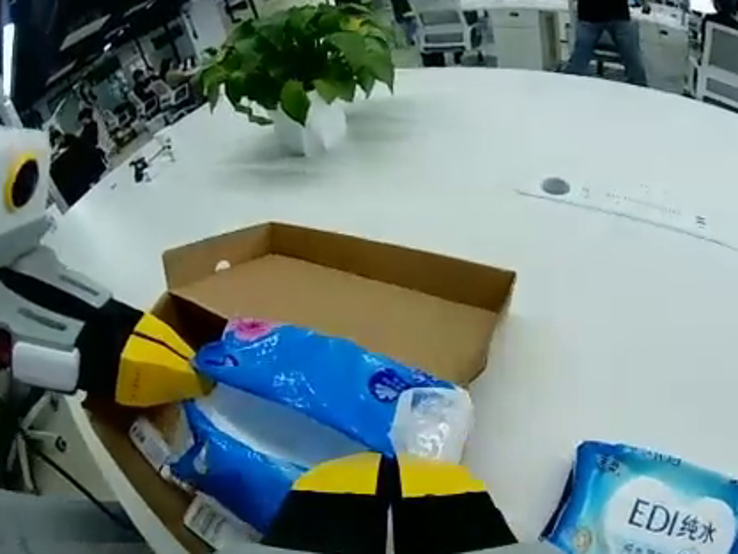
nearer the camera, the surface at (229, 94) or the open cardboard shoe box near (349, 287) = the open cardboard shoe box near (349, 287)
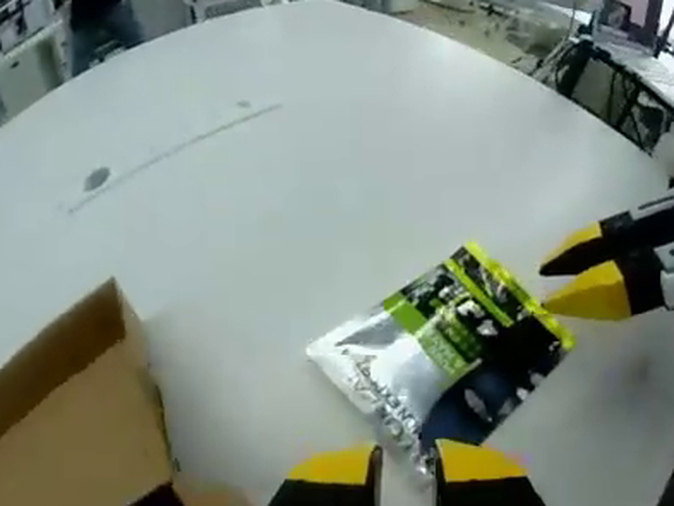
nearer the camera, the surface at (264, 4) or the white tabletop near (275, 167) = the white tabletop near (275, 167)
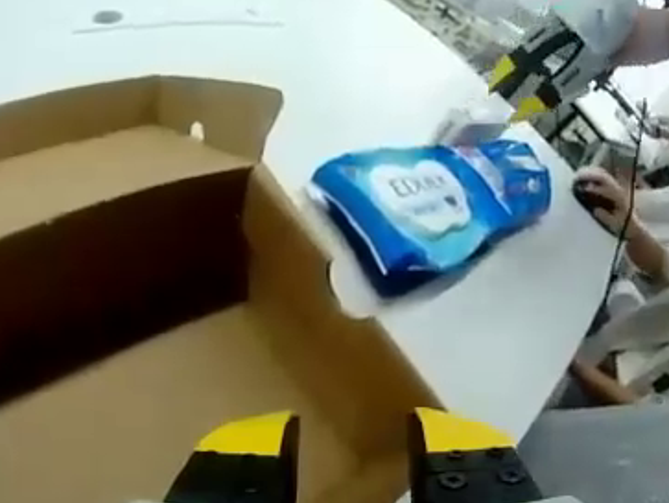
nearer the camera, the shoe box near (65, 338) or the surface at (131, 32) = the shoe box near (65, 338)
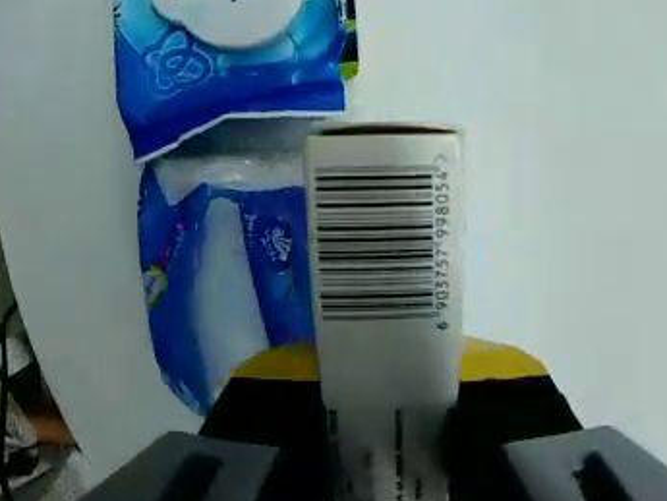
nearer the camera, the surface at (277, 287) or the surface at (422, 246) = the surface at (422, 246)
